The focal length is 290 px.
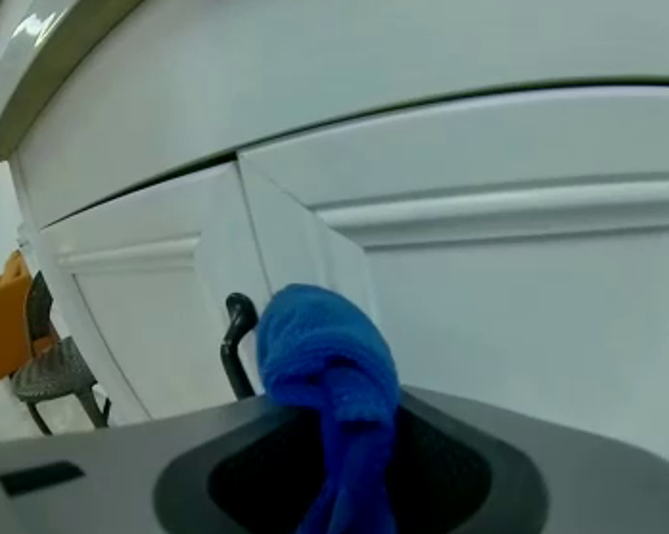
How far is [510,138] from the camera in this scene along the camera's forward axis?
7.9 centimetres

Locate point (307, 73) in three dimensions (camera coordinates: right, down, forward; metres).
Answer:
(-0.011, -0.071, 0.093)

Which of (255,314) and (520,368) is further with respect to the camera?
(255,314)

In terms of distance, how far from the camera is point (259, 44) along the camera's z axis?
0.09 metres

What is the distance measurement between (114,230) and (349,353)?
18.6 cm

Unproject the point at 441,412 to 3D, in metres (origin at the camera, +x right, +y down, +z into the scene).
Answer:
(0.032, 0.044, 0.079)

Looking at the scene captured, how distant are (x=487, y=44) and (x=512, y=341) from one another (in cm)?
11.5

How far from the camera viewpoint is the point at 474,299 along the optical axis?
0.357 ft

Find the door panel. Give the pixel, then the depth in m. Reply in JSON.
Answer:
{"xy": [566, 299], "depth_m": 0.095}

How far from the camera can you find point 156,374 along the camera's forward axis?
240 mm

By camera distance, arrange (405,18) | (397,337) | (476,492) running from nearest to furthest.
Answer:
(476,492) → (405,18) → (397,337)

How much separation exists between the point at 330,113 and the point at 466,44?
0.05 metres

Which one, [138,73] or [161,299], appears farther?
[161,299]

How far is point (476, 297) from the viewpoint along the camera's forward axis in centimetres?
10.8

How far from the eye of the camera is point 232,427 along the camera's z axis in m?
0.07

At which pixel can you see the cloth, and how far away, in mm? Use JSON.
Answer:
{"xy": [332, 416], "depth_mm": 83}

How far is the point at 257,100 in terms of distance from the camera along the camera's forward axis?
0.10 metres

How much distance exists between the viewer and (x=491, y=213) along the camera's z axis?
9.2 centimetres

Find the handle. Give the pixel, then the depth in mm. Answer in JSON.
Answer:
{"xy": [242, 311], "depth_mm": 147}
